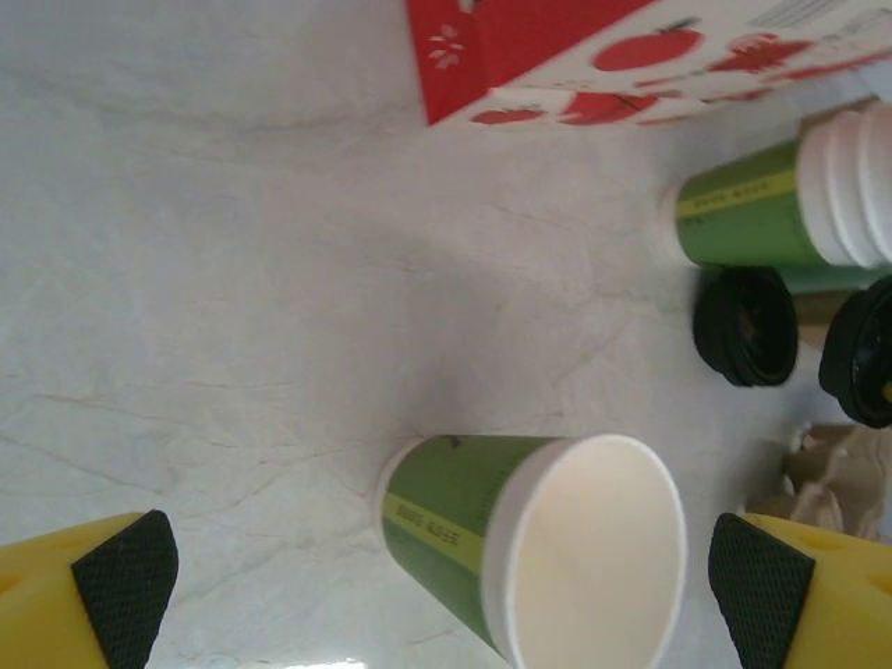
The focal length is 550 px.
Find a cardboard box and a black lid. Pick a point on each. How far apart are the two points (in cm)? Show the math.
Cardboard box: pixel (509, 63), depth ~ 22.1 cm
Black lid: pixel (856, 363), depth ~ 30.2 cm
Offset across the image ~ 24.0 cm
Depth offset = 30.2 - 22.1 = 8.1 cm
Straight-line distance = sqrt(offset across the image**2 + depth offset**2) = sqrt(24.0**2 + 8.1**2) = 25.3 cm
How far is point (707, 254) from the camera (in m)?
0.36
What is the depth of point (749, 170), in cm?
32.6
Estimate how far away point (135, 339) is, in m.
0.20
